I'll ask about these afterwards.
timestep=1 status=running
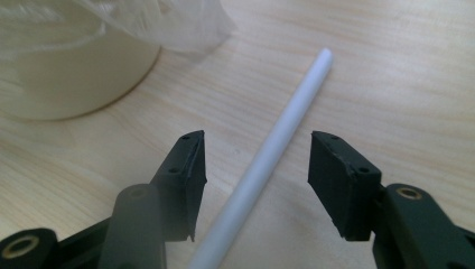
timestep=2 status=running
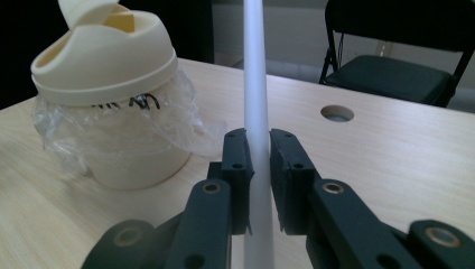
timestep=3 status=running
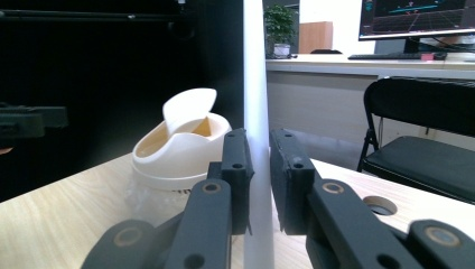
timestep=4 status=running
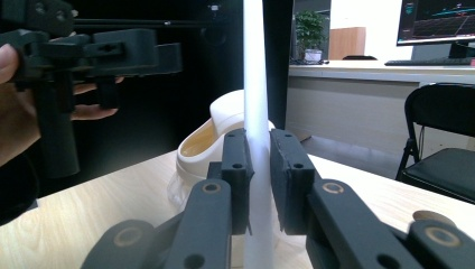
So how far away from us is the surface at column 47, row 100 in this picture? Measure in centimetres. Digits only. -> 21.1
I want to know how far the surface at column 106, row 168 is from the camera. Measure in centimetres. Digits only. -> 107.4
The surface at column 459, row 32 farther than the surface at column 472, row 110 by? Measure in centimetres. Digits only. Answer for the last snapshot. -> 63.8
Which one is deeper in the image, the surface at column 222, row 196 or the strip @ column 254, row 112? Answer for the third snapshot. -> strip @ column 254, row 112
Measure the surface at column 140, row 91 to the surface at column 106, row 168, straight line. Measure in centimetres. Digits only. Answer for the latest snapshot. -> 38.0
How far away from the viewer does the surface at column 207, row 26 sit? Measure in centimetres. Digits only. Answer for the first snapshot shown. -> 18.5
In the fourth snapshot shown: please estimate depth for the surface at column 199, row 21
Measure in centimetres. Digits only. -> 133.8
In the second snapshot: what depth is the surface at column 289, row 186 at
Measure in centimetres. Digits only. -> 7.7
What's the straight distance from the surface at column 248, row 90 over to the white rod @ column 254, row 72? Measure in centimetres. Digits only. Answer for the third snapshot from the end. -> 1.4
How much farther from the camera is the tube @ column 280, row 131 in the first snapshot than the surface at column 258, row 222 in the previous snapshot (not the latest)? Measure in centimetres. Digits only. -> 4.4
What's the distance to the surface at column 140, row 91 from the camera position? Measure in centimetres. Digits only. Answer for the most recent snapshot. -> 113.6
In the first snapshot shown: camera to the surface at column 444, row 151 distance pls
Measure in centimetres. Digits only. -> 13.9
